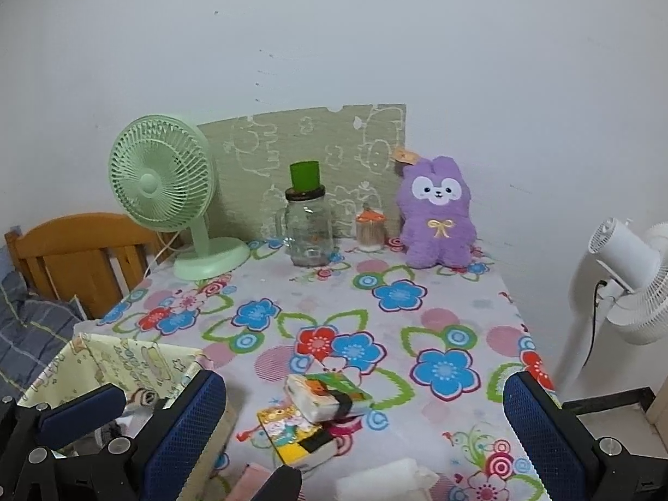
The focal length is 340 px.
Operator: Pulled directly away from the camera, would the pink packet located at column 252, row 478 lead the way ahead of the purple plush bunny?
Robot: No.
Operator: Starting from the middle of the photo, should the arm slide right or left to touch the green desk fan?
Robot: Left.
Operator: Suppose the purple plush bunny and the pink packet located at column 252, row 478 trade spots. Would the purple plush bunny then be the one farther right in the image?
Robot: No.
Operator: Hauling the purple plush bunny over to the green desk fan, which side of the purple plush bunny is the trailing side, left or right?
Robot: Right.
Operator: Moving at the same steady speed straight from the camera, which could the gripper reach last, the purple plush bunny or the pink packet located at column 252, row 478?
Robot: The purple plush bunny.
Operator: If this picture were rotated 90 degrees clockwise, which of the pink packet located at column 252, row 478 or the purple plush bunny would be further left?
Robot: The pink packet.
